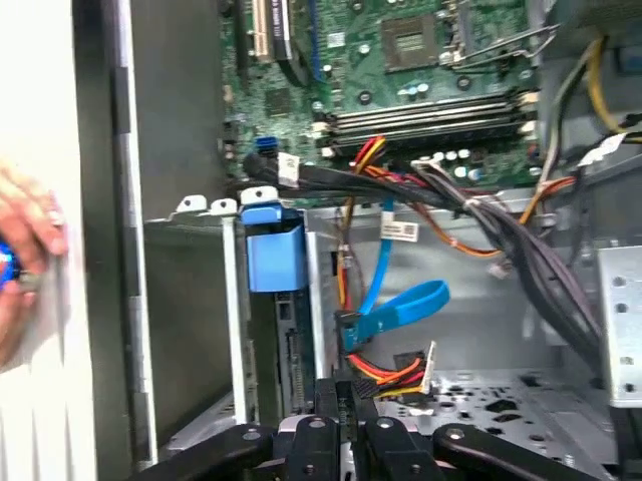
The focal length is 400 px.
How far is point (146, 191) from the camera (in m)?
0.20
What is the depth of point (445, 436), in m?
0.11
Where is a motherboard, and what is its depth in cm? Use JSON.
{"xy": [324, 75], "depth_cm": 31.9}
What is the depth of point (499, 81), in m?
0.29
